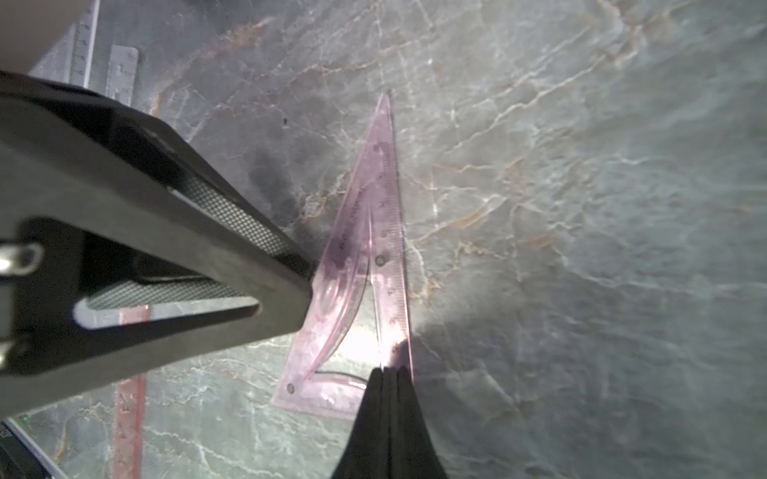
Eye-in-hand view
[request] Up or down from the gripper's aim in the wrist cam: how far to the purple tinted triangle ruler? Tell me briefly.
[reply] 3.2 centimeters up relative to the gripper axis.
[request] To get my fingers lined up with the purple tinted triangle ruler, which way and how far do I move sideways? Answer in a sentence.
[reply] It's 0.9 centimeters left.
[request] Work out how far the purple tinted triangle ruler is from the camera's viewpoint. Tell me briefly.
[reply] Approximately 10.8 centimeters.
